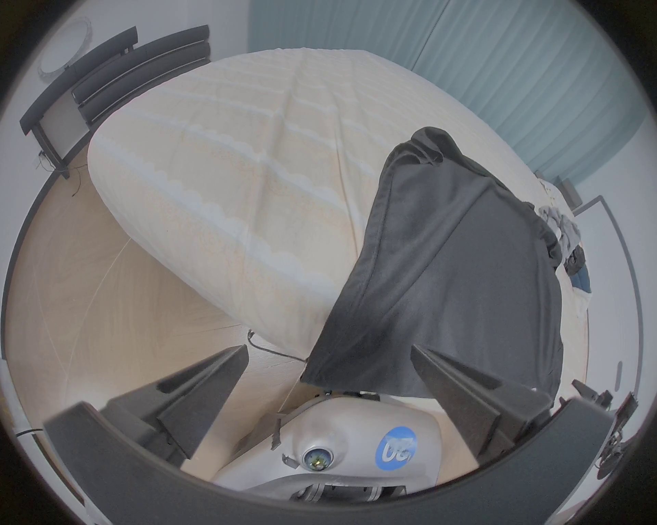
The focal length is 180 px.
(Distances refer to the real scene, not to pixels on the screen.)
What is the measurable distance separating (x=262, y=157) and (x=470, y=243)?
24.9 cm

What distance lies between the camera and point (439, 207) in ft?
0.598

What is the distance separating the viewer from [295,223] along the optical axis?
139 mm

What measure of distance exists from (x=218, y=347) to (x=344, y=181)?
537 millimetres

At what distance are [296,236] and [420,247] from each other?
111 mm

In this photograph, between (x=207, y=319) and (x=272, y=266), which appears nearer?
(x=272, y=266)

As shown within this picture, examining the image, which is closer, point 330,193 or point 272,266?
point 272,266

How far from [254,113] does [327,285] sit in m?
0.236

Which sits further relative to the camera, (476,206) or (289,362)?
(289,362)

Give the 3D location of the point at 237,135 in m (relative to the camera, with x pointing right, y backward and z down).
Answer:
(-0.102, -0.158, -0.142)

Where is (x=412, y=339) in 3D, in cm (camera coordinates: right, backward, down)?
(7.0, -13.1, 6.4)

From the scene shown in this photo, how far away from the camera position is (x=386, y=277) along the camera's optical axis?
0.447ft

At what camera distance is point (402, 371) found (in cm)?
12.7

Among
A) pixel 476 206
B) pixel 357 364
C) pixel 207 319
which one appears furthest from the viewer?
pixel 207 319

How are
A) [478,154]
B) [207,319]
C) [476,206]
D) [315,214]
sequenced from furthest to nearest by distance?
1. [207,319]
2. [478,154]
3. [476,206]
4. [315,214]

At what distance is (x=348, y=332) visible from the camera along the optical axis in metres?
0.122

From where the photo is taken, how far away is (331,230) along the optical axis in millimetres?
143

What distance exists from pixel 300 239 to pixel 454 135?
0.460 m

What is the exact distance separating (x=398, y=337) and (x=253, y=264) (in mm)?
126

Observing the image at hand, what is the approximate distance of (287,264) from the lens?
128 millimetres

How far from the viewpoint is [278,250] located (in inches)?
5.08

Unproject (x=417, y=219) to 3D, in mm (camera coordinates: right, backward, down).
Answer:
(90, -165, -43)

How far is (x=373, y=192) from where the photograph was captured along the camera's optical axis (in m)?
0.171
